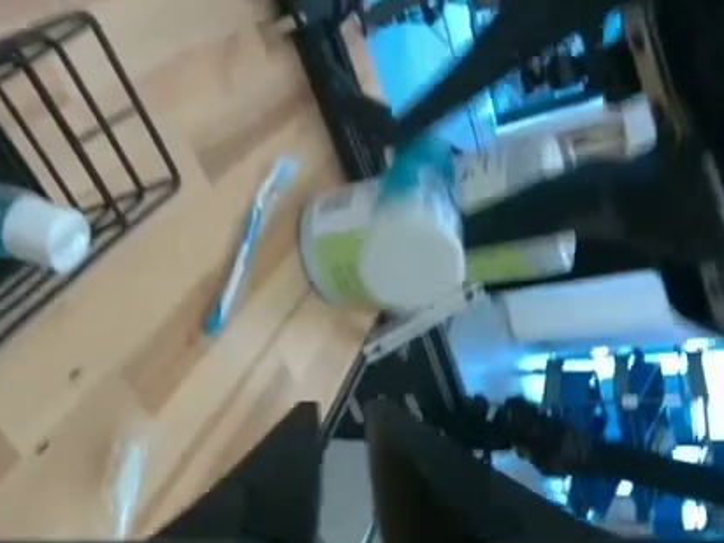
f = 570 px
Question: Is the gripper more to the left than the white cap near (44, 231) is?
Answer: nope

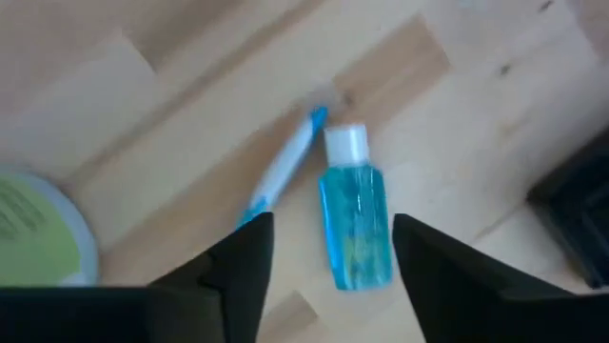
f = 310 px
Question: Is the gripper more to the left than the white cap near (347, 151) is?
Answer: yep

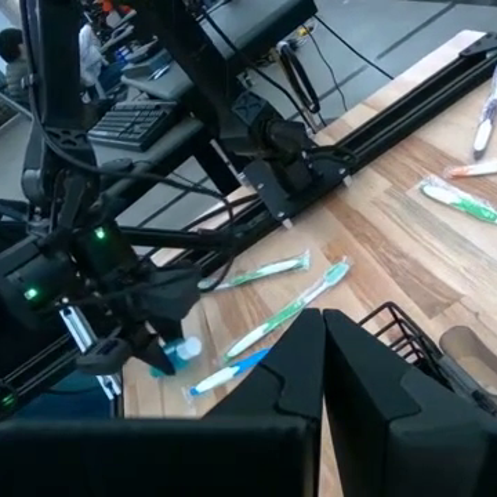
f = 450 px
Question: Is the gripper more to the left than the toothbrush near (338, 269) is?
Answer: yep

